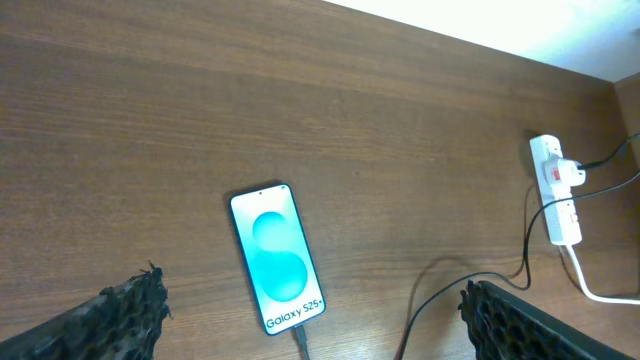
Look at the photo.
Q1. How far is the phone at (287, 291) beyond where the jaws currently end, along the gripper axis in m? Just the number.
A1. 0.202

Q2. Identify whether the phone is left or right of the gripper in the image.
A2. left

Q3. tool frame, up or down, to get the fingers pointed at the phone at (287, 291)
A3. down

